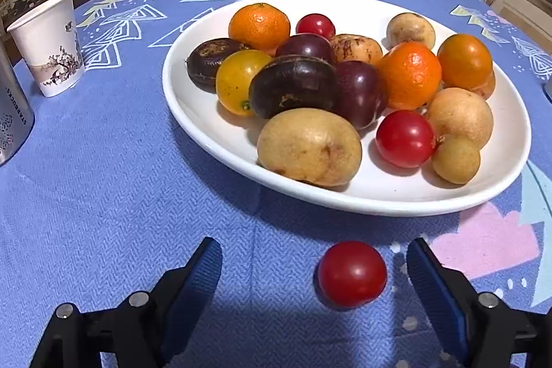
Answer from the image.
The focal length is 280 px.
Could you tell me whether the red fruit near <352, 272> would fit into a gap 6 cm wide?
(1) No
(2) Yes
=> (2)
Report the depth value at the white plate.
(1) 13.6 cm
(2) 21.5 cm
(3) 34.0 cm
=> (1)
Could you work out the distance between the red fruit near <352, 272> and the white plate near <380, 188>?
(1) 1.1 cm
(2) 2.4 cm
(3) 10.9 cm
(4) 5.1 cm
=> (4)
